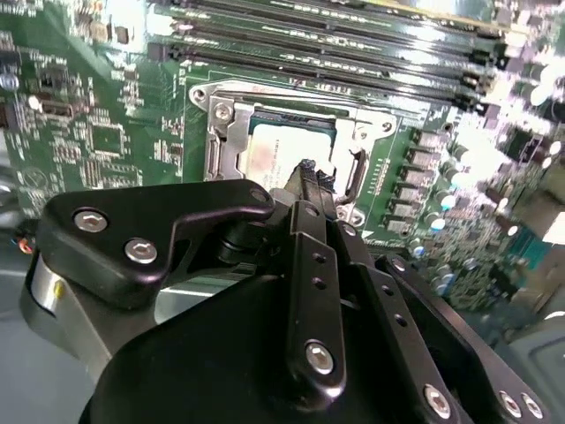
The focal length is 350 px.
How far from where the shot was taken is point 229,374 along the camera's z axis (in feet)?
0.199

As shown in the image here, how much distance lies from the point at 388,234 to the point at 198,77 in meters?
0.137

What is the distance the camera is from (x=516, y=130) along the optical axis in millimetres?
180

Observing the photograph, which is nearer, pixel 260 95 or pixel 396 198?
pixel 260 95

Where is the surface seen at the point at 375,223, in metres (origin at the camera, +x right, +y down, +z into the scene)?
(0.056, 0.008, 0.206)

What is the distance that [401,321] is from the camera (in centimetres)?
8.4

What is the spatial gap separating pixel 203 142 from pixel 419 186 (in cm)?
12.0

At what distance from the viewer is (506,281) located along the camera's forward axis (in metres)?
0.214

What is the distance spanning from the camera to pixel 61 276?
0.070 meters

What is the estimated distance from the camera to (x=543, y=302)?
20.3 cm

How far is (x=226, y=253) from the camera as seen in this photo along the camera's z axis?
10.8 centimetres

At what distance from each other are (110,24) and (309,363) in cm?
16.1

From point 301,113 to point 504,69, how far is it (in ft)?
0.293

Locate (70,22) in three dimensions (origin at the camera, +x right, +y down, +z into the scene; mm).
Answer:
(-92, -82, 151)

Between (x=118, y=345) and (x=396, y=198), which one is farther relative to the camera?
(x=396, y=198)

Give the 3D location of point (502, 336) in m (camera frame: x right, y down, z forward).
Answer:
(0.128, 0.073, 0.200)

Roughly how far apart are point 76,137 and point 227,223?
121 mm

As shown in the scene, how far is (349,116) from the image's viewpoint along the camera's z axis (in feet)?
0.565

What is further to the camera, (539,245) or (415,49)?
(539,245)

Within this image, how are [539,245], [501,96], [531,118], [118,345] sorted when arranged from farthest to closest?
[539,245] → [531,118] → [501,96] → [118,345]

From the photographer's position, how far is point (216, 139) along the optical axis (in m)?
0.172

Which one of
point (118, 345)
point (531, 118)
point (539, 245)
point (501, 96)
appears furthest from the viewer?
point (539, 245)

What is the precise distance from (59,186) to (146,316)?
0.510 ft
